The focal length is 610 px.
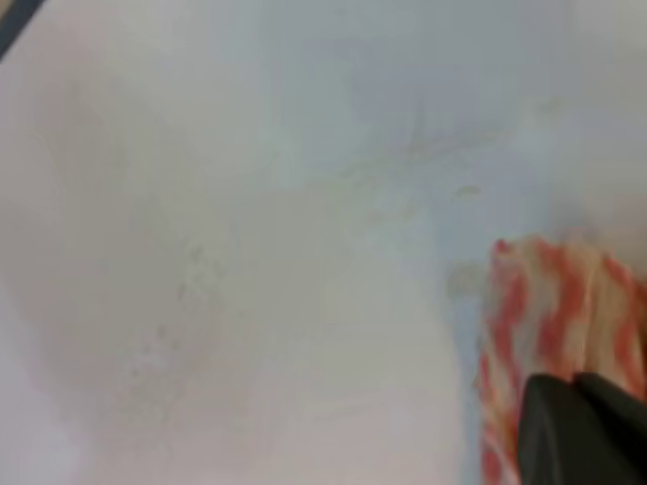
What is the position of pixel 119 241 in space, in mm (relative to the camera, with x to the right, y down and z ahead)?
(-81, -8, 260)

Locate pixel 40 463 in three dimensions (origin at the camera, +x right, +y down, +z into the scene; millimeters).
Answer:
(-114, 85, 261)

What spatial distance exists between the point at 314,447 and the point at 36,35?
240 mm

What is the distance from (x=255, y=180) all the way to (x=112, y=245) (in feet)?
0.238

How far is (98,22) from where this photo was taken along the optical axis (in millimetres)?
285

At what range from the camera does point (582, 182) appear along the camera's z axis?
0.625 feet

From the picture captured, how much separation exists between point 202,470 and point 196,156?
12.1 cm

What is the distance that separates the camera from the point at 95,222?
0.878 feet

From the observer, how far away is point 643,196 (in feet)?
0.598

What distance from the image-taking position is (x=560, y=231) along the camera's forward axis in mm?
190

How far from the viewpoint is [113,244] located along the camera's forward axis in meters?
0.261

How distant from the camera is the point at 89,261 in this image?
0.266 metres

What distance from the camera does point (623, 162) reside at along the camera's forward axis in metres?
0.187

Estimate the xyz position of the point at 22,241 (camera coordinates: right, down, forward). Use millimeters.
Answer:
(-134, -9, 287)

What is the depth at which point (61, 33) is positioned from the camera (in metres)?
0.295
